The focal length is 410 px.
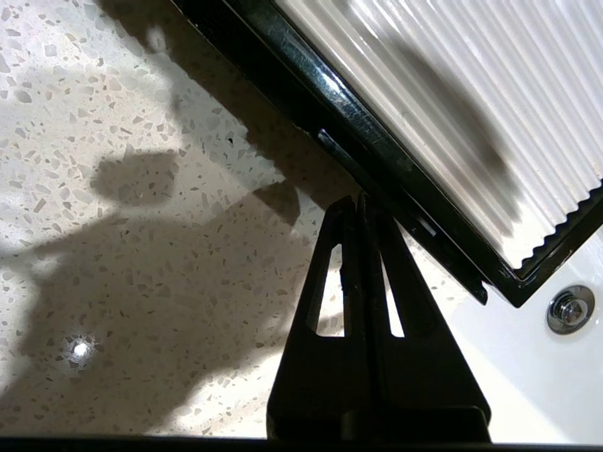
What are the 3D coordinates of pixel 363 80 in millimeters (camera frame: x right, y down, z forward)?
(16, -37, 105)

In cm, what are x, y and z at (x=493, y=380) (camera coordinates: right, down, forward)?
(21.0, 17.0, 43.5)

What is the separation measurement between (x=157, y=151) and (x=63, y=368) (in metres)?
0.10

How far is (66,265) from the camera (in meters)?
0.17

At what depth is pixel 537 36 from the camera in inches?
4.45

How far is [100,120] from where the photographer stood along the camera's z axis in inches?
6.19

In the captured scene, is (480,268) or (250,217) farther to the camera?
(250,217)

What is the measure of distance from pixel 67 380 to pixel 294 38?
17.4 cm

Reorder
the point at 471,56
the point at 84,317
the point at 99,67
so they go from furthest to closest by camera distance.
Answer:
the point at 84,317 > the point at 99,67 > the point at 471,56

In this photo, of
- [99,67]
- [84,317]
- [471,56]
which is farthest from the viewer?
[84,317]

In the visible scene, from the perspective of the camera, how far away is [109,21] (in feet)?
0.49

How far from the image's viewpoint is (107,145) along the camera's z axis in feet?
0.53

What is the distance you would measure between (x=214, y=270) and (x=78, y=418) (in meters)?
0.09

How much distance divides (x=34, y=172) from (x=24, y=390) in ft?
0.32

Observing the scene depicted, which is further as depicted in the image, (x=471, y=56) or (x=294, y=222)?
(x=294, y=222)

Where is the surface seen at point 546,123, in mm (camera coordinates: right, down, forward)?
(75, -31, 122)

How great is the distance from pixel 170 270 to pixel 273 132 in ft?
0.24

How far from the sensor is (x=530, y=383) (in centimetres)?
44.8

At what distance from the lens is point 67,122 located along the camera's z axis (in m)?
0.15

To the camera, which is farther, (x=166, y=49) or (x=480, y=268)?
(x=166, y=49)

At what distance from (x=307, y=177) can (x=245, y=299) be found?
6.3 cm

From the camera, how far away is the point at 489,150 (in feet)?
0.39

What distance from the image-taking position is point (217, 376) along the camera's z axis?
200mm
